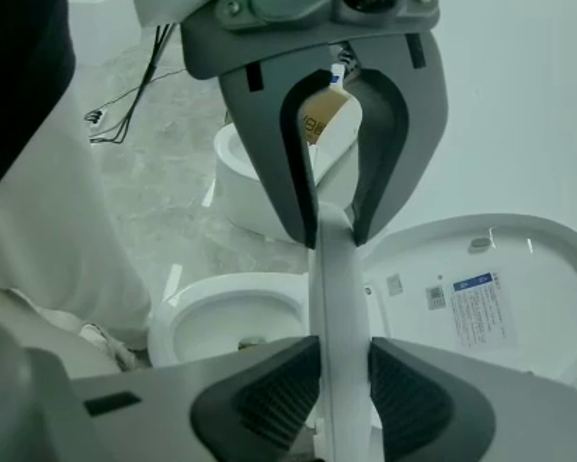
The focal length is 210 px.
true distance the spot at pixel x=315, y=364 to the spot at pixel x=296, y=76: 13.3 centimeters
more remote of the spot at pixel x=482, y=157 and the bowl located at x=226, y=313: the bowl located at x=226, y=313
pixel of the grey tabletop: not in view
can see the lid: true
